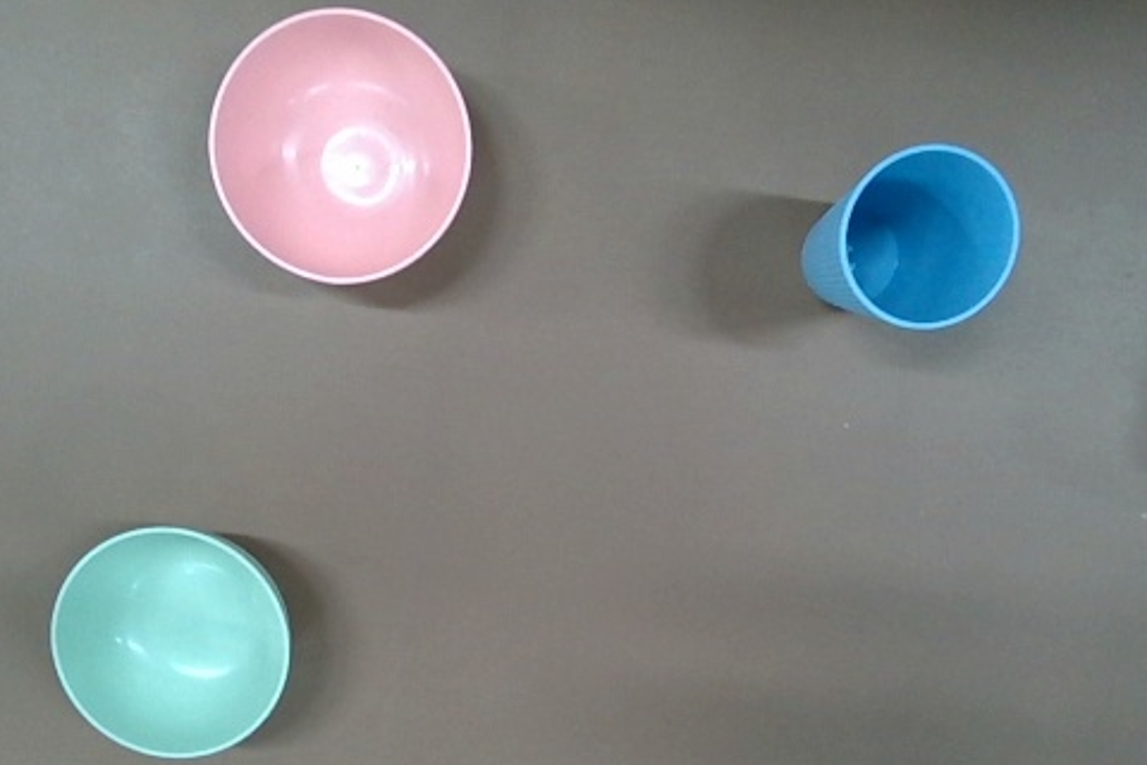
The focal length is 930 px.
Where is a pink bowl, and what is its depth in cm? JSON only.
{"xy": [338, 135], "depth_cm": 51.0}
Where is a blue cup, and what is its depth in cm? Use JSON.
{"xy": [916, 249], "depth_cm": 50.5}
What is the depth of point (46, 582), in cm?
56.8
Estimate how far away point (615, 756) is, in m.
0.578
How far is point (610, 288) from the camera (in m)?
0.533
